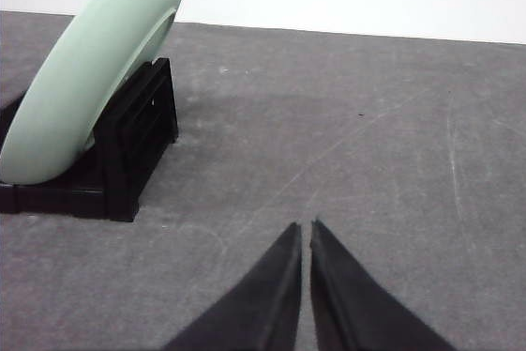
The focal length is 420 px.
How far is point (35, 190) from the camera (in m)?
0.299
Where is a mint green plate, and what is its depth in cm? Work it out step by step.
Location: (119, 33)
Opposite edges: (58, 40), (119, 85)
Apparent span = sqrt((119 - 58)**2 + (85 - 40)**2) = 76 px
Actual span ~ 4.4 cm
Distance = focal length * actual span / apparent span = 420 * 4.4 / 76 = 24.3 cm
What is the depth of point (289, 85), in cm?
52.8
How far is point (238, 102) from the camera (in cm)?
48.2
